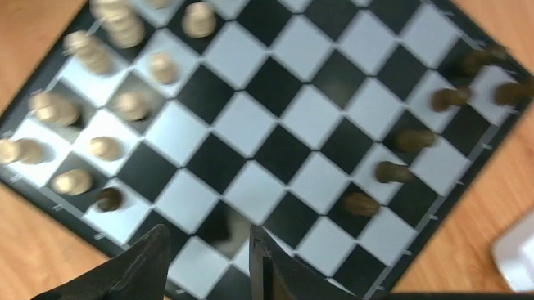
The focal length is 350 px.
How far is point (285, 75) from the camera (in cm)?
23.0
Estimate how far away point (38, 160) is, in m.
0.217
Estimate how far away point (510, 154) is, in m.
0.269
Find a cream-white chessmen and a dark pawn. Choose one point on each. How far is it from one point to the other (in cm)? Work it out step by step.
Cream-white chessmen: pixel (84, 47), depth ≈ 18.0 cm
Dark pawn: pixel (362, 205), depth ≈ 22.6 cm
Offset in the image plane ≈ 18.1 cm
Depth offset = 22.6 - 18.0 = 4.6 cm
Total distance = √(offset in the image plane² + depth offset²) = √(18.1² + 4.6²) = 18.7 cm
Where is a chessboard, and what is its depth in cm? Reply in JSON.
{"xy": [242, 137], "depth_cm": 23.1}
